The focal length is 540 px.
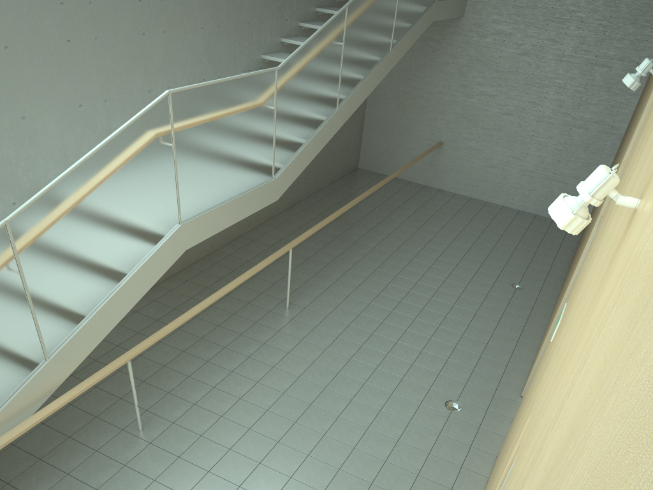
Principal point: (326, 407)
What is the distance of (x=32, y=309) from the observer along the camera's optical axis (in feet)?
11.9

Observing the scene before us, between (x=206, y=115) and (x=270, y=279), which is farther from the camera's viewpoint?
(x=270, y=279)

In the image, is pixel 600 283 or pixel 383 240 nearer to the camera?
pixel 600 283

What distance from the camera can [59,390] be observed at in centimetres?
535

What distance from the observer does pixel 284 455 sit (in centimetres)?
498

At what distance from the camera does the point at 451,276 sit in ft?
26.4

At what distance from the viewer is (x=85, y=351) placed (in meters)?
4.18

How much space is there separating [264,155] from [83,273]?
8.04 ft

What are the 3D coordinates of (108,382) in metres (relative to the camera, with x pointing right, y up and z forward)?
(-2.21, 0.25, 5.51)

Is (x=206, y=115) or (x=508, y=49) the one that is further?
(x=508, y=49)

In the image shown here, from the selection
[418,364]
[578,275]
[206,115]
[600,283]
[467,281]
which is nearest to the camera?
[600,283]

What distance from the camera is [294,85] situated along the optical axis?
5440 millimetres

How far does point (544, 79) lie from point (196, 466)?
29.2 ft

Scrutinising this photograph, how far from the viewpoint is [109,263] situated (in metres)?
4.09

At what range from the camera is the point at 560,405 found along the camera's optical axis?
1.34m

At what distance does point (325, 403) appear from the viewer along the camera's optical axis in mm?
5586

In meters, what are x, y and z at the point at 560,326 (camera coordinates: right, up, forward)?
(1.41, 0.49, 3.26)

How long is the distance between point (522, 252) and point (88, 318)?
23.8ft

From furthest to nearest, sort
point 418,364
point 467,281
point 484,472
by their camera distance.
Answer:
1. point 467,281
2. point 418,364
3. point 484,472

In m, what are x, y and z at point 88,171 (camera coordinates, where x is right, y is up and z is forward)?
(-1.59, 1.57, 3.62)

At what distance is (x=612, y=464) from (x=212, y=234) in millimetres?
5005

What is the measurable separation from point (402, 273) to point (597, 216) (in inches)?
129

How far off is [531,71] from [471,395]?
6.70m
